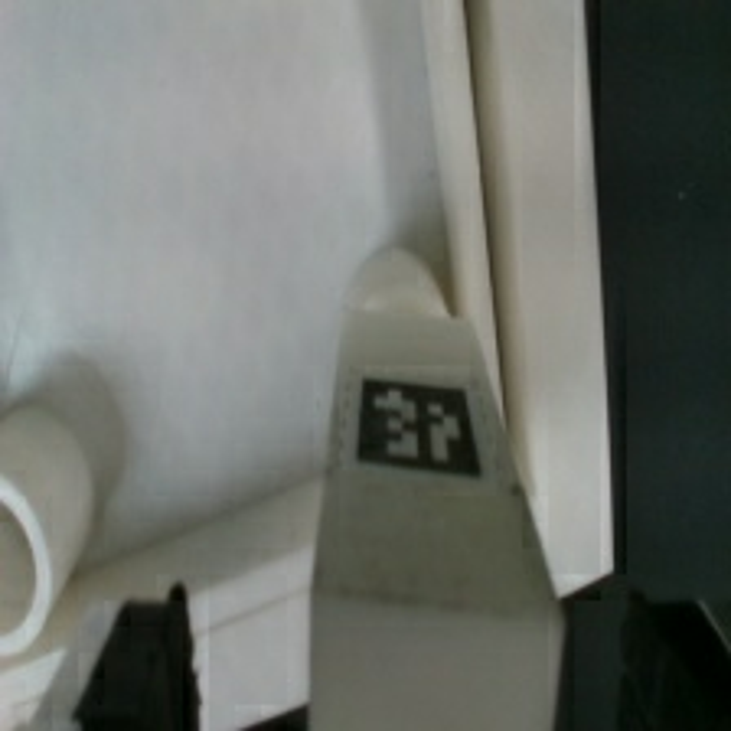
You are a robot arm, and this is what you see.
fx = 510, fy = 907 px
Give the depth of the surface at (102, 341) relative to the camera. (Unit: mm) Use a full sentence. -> The camera is separated from the surface at (102, 341) by 151 millimeters.
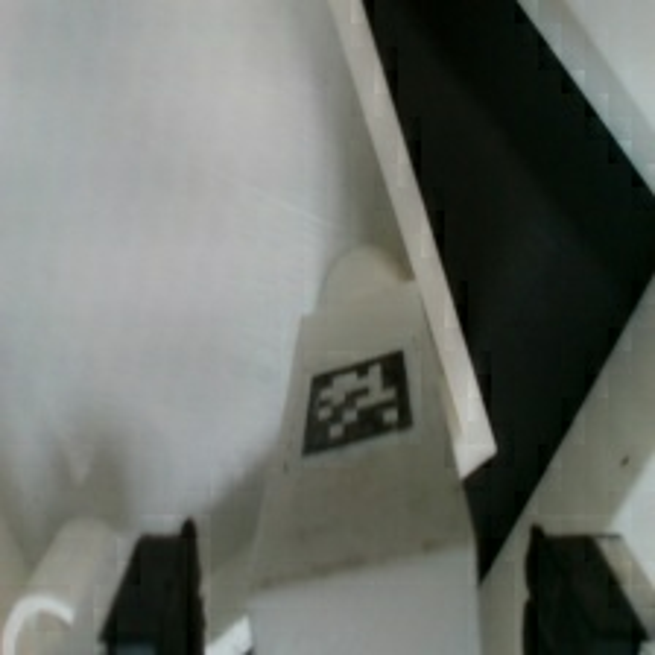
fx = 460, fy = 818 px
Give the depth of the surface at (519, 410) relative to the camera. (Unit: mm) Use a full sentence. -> The camera is separated from the surface at (519, 410) by 153 millimeters.
